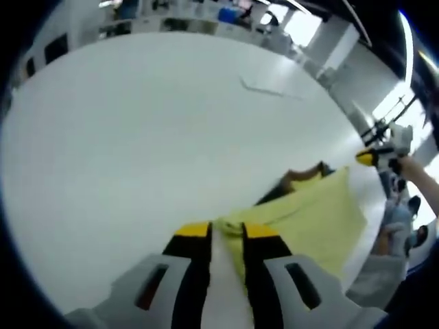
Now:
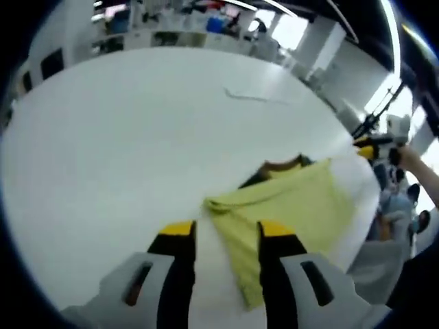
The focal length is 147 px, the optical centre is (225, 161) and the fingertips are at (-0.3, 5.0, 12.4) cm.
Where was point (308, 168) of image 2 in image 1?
[328, 178]
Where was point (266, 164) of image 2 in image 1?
[289, 172]
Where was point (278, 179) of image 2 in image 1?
[299, 190]
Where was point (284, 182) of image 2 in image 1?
[305, 193]
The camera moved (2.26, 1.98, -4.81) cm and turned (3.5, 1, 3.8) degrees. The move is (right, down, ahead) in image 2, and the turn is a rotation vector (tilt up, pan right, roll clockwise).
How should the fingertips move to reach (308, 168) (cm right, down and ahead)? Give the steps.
In image 1: (328, 178)
Lens distortion: too large to triangulate
Depth by eye ≈ 30.2 cm
Right of the camera ≈ 19.4 cm
Down from the camera ≈ 1.8 cm
From the fingertips = (right, down, depth) - fingertips = (19.4, 1.8, 30.2) - (-0.3, 5.0, 12.4) = (19.7, -3.2, 17.8) cm
Between the fingers? no
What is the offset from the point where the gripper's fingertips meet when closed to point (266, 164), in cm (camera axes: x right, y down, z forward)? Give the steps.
In image 1: (289, 172)
Lens distortion: too large to triangulate
Depth by eye ≈ 26.8 cm
Right of the camera ≈ 7.8 cm
Down from the camera ≈ 0.6 cm
From the fingertips = (right, down, depth) - fingertips = (7.8, 0.6, 26.8) - (-0.3, 5.0, 12.4) = (8.1, -4.4, 14.4) cm
Between the fingers? no
